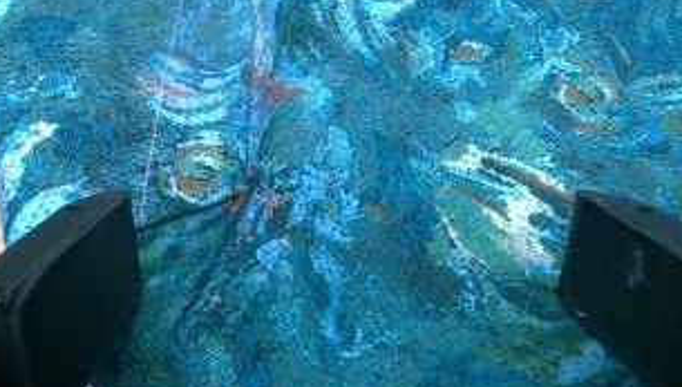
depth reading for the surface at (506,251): 10.5cm.
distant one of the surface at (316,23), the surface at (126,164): The surface at (316,23).
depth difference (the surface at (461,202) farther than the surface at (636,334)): 3.1cm.
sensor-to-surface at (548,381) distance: 9.2cm.
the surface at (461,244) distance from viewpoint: 10.6cm.
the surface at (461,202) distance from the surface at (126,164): 7.3cm.
